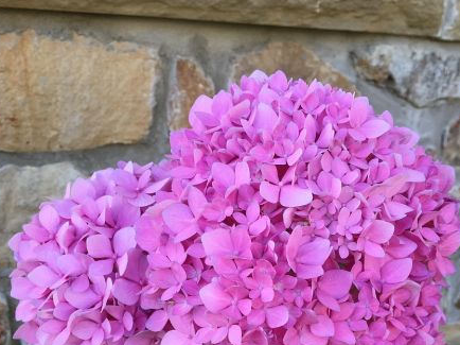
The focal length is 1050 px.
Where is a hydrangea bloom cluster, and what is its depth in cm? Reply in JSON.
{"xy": [255, 259], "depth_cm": 57.3}
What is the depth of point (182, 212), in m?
0.592
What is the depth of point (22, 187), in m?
0.755
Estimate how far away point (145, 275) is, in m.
0.604
